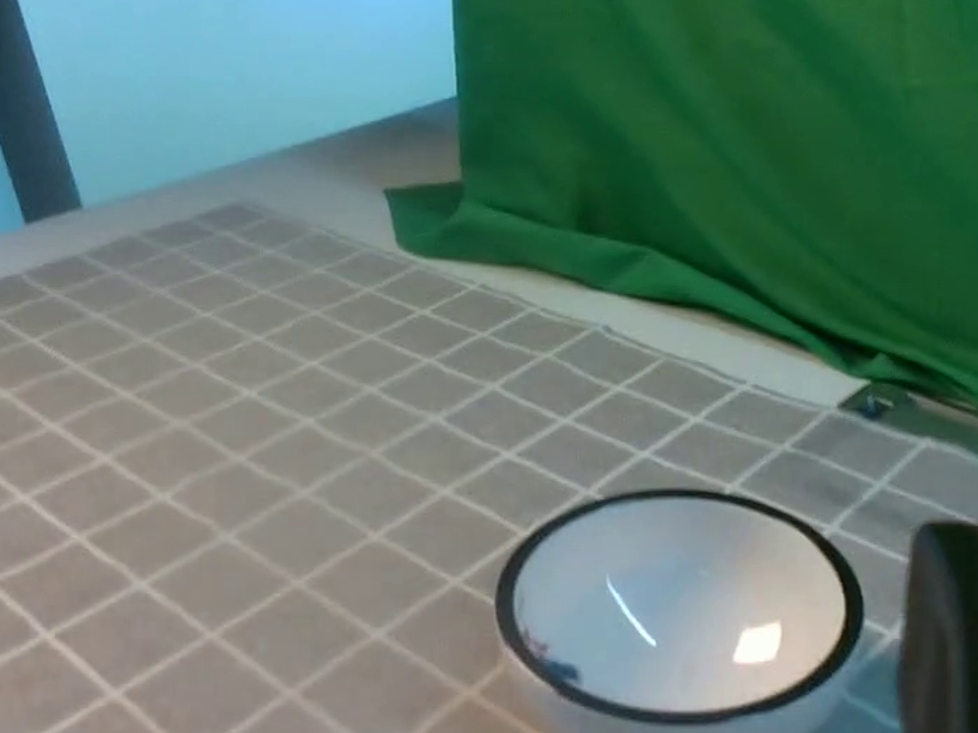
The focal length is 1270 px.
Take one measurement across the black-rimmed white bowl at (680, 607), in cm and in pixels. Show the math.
Actual size ≈ 10.7 cm
Edges: (500, 631), (860, 631)
Size in the image = 860 - 500 = 360 px
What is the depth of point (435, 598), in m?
0.48
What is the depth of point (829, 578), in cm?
40.5
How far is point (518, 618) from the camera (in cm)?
39.4
